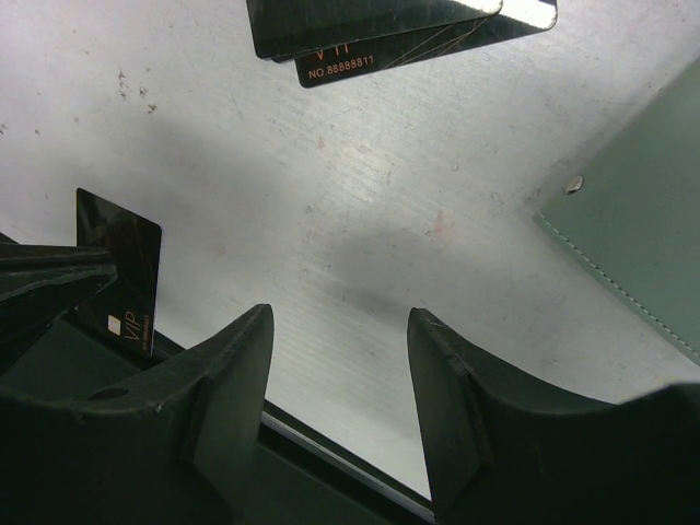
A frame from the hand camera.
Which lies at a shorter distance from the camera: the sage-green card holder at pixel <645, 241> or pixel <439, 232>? The sage-green card holder at pixel <645, 241> is closer.
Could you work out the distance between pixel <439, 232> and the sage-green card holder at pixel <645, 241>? roughly 0.065 m
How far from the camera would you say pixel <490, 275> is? Maybe 0.159 m.
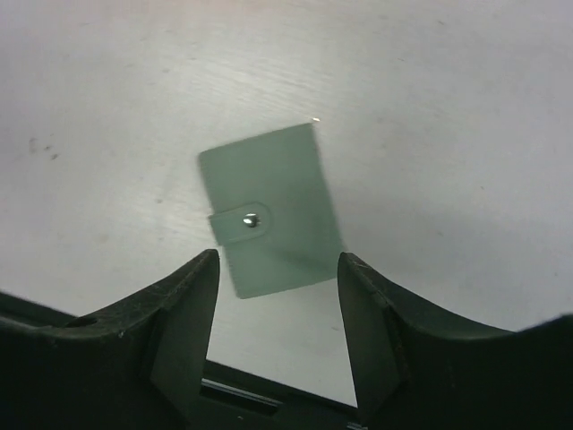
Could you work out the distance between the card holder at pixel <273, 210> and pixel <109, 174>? roughly 0.119 m
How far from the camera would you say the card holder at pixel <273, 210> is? Maybe 0.247 m.
